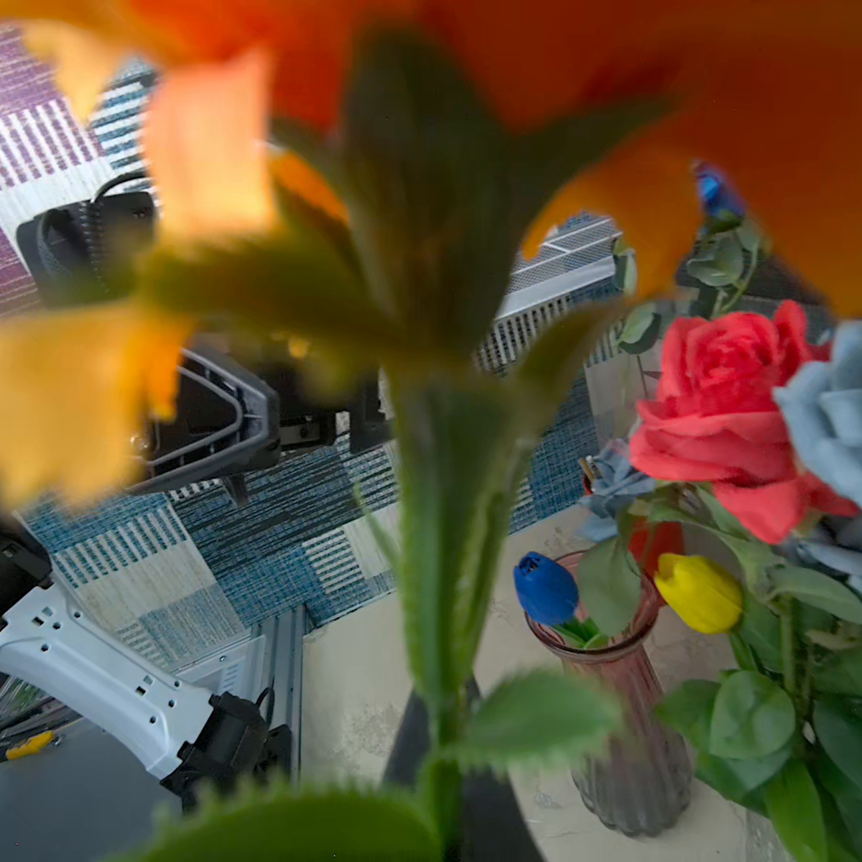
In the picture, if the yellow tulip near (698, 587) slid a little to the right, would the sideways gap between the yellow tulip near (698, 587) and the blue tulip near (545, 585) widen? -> yes
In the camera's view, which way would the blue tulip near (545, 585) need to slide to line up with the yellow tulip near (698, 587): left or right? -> right
